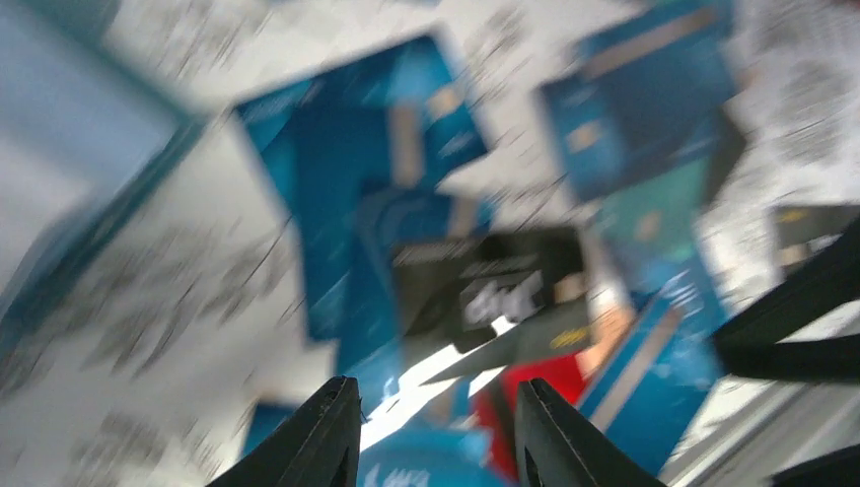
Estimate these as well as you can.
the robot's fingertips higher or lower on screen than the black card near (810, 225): lower
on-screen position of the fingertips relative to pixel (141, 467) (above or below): above
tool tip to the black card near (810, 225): 0.25 meters
